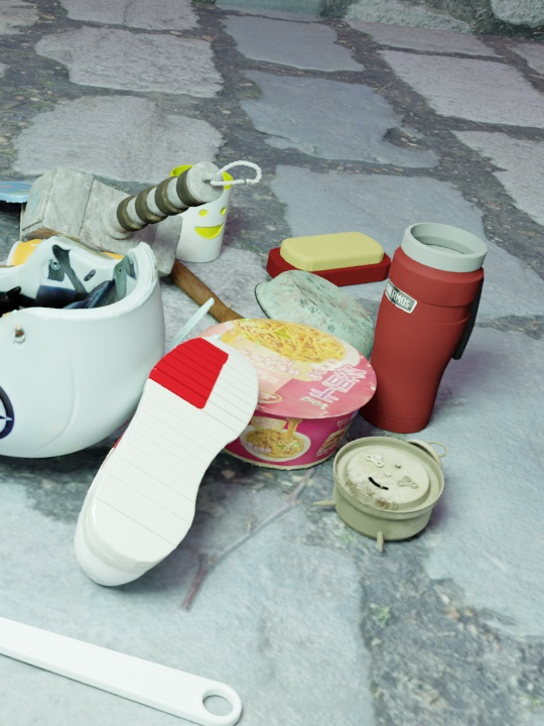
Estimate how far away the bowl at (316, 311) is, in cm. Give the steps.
Edges: (255, 285), (374, 333)
True size across the view ≈ 14.3 cm
Apparent size = √((374 - 255)² + (333 - 285)²) = 128 px
Focal length ≈ 920 px
Depth = focal length · true size / apparent size = 920 · 14.3 / 128 = 102.8 cm
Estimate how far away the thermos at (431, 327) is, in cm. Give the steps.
Edges: (451, 225), (391, 432)
True size across the view ≈ 21.3 cm
Apparent size = √((451 - 391)² + (432 - 225)²) = 216 px
Depth = focal length · true size / apparent size = 920 · 21.3 / 216 = 90.7 cm
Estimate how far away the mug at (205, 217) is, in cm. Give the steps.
Edges: (190, 164), (196, 263)
True size across the view ≈ 13.0 cm
Apparent size = √((196 - 190)² + (263 - 164)²) = 99 px
Depth = focal length · true size / apparent size = 920 · 13.0 / 99 = 120.8 cm
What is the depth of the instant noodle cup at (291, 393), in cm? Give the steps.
Edges: (200, 335), (376, 387)
True size across the view ≈ 17.8 cm
Apparent size = √((376 - 200)² + (387 - 335)²) = 184 px
Depth = focal length · true size / apparent size = 920 · 17.8 / 184 = 89.0 cm
